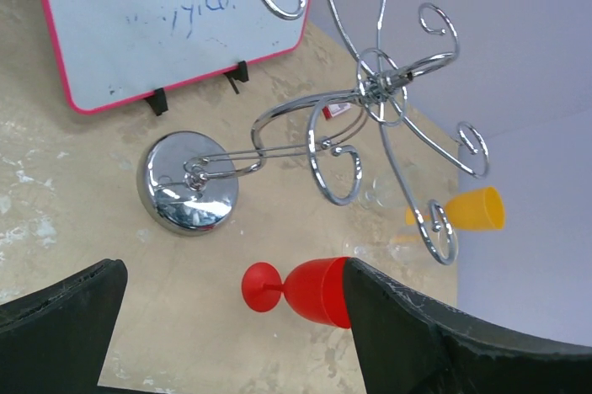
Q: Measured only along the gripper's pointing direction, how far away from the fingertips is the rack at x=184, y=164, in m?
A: Something like 0.29 m.
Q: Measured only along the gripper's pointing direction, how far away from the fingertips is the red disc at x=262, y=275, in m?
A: Something like 0.21 m.
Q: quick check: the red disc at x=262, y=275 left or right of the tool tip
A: My answer: right.
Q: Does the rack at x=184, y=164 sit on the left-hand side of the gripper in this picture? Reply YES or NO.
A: YES
